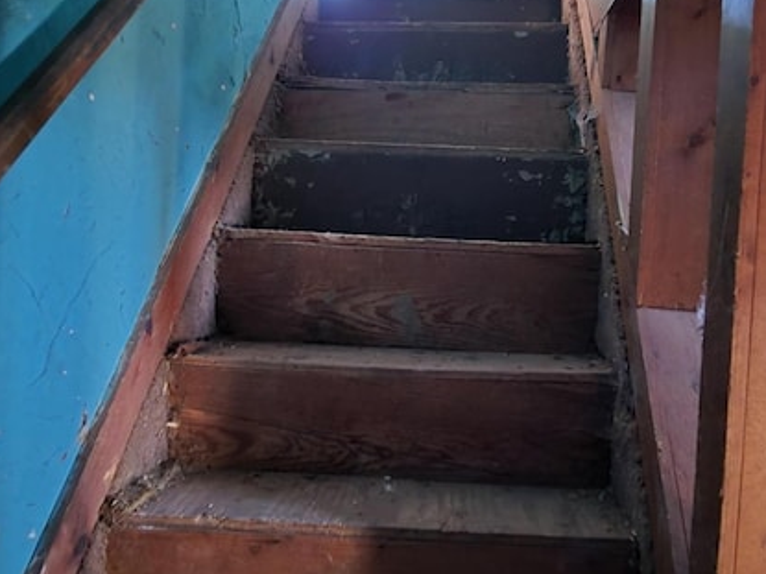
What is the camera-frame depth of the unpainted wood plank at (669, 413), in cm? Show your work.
Edges: (683, 310), (683, 548)
Physical size across the view ~ 35.5 cm
Size in the image = 548 - 310 = 238 px
Focal length ~ 700 px
Distance from the camera = focal length * physical size / size in the image = 700 * 35.5 / 238 = 104.4 cm
